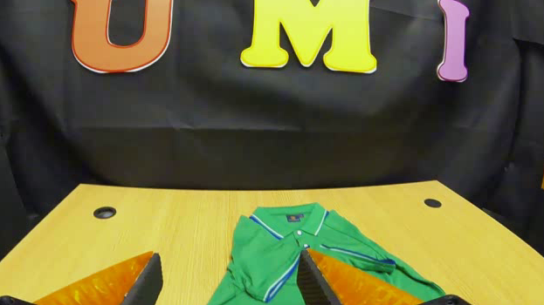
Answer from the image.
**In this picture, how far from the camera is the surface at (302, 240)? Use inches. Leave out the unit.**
18.2

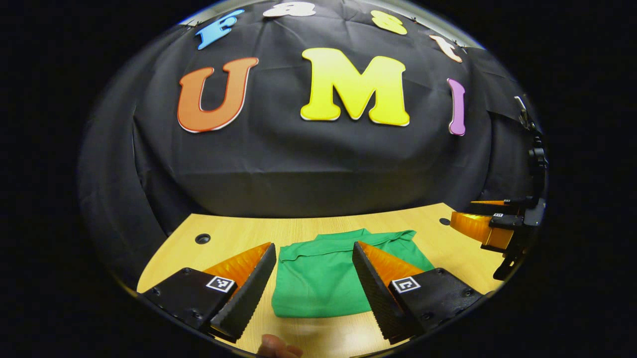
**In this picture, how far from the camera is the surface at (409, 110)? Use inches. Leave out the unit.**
15.1

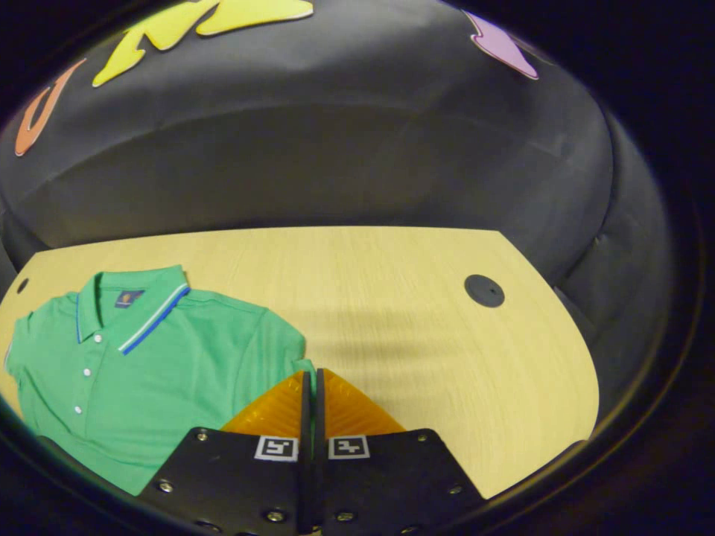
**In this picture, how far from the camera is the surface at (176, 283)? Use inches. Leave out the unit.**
8.0

